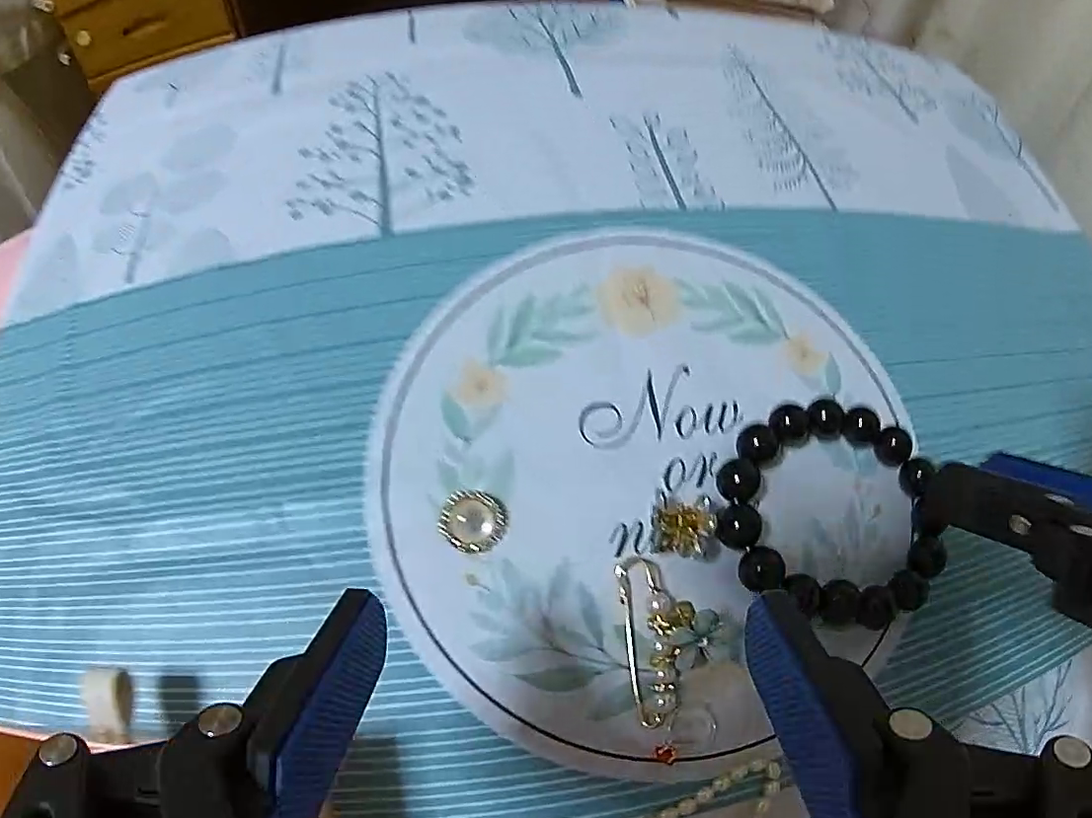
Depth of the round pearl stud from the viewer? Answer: ~0.193 m
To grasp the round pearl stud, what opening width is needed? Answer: ~0.023 m
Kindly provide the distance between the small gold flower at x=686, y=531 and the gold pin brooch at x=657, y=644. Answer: ~0.038 m
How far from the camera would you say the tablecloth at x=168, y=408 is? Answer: ~0.202 m
